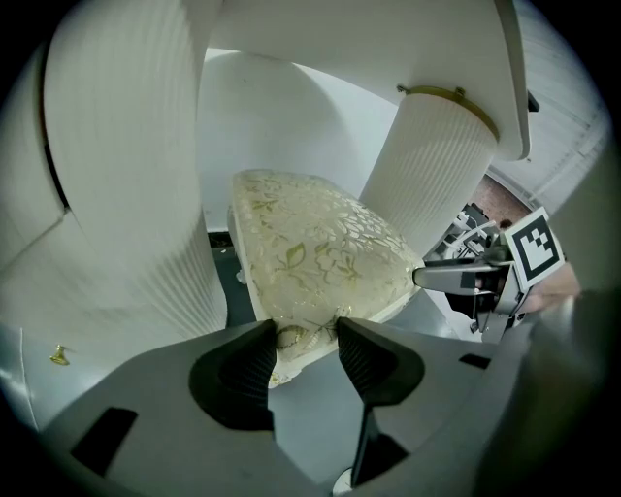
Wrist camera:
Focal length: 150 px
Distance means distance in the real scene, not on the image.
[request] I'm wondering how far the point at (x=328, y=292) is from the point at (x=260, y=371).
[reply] about 0.068 m
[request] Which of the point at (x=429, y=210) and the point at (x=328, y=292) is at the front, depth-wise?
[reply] the point at (x=328, y=292)
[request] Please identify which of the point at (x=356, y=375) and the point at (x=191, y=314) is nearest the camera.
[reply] the point at (x=356, y=375)
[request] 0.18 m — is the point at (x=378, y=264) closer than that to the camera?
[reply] yep
